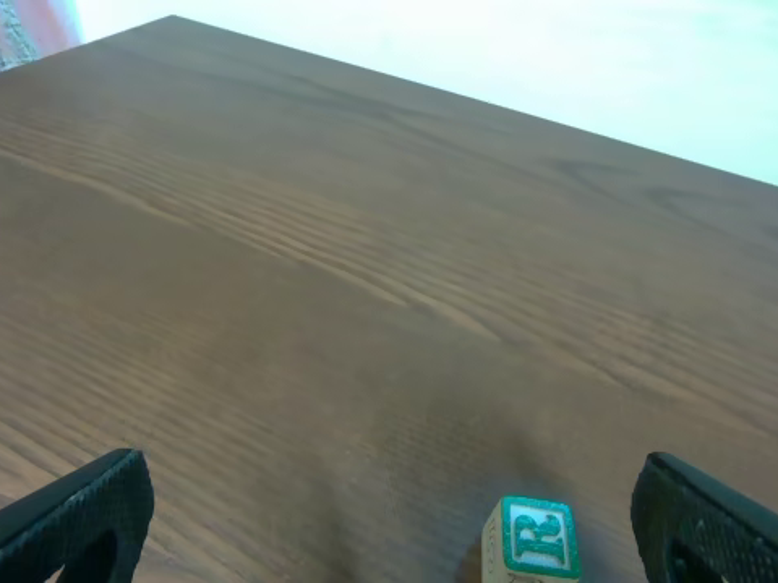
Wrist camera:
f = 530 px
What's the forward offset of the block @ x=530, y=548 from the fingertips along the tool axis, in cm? 6.6cm ahead.
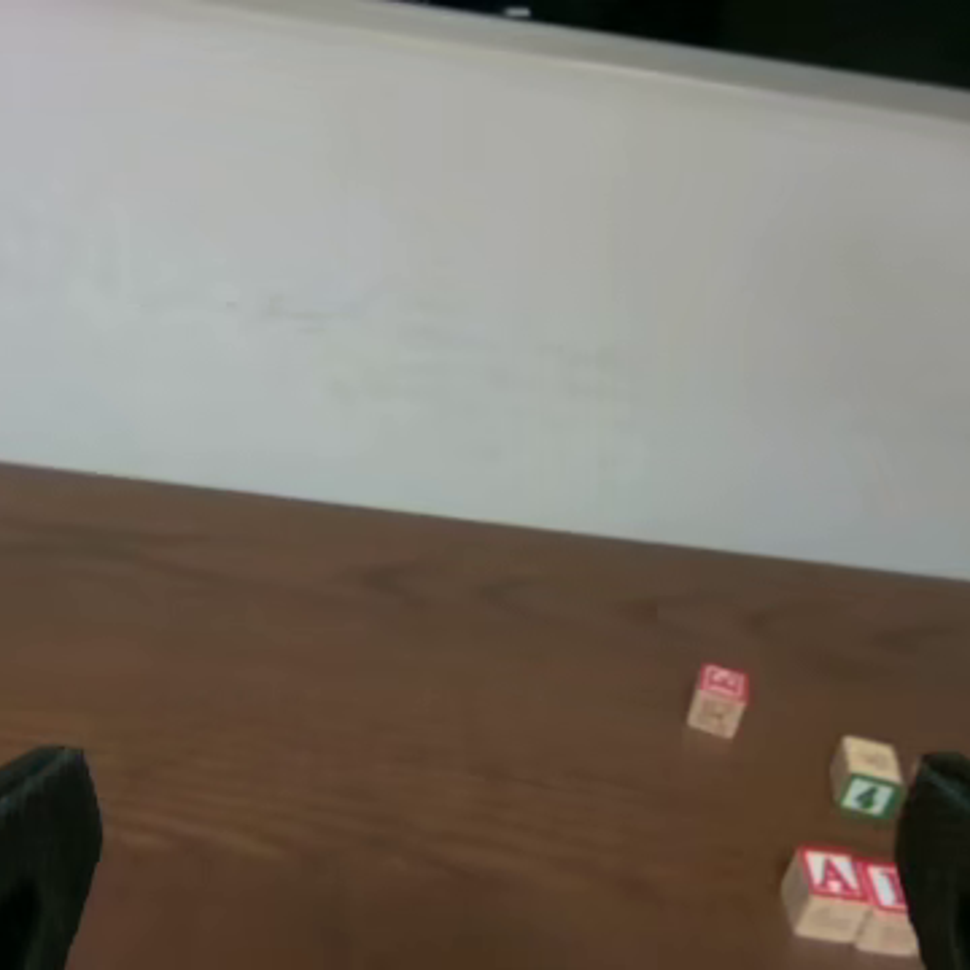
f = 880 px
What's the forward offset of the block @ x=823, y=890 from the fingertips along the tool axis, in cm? 21.9cm ahead.
